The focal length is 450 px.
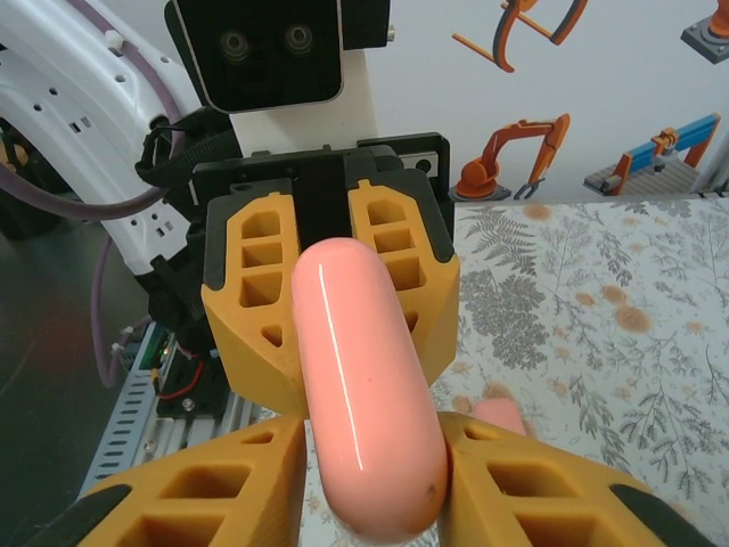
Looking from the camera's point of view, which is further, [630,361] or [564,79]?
[564,79]

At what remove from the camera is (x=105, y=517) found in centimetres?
5.7

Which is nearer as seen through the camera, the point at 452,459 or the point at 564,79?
the point at 452,459

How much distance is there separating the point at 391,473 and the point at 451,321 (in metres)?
0.057

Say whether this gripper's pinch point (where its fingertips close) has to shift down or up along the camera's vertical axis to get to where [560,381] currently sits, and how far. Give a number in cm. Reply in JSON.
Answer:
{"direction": "down", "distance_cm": 8.2}

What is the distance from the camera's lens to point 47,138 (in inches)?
13.80

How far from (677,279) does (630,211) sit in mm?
143

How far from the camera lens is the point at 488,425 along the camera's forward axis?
0.274 ft

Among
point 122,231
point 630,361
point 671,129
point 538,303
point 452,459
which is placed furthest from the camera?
point 671,129

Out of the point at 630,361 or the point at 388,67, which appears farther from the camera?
the point at 388,67

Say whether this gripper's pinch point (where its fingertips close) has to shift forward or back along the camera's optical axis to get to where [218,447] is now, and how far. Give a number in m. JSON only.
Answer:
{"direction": "back", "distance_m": 0.018}

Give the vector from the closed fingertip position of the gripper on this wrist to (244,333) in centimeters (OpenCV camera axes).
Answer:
(-3.0, -2.0, 1.4)

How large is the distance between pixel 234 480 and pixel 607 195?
2.805 feet

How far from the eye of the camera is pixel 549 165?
0.739 m

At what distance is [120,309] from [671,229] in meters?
0.768

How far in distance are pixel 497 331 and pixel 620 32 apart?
0.437 meters

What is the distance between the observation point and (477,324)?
1.758ft

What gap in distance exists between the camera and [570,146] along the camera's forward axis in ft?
2.341

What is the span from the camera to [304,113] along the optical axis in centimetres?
15.8

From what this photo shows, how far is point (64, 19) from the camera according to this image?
0.270m

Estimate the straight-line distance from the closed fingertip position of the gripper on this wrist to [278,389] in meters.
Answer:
0.026

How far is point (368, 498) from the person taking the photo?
0.069 meters

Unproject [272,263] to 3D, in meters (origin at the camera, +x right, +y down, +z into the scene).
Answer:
(-0.026, -0.002, 0.124)

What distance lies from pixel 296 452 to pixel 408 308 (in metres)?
0.044

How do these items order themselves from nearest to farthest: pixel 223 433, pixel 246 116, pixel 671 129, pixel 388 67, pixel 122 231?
pixel 246 116 < pixel 122 231 < pixel 223 433 < pixel 388 67 < pixel 671 129

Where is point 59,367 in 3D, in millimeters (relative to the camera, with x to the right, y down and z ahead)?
(-354, 110, 514)

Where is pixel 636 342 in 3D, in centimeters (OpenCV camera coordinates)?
(30.9, 8.0, 50.8)
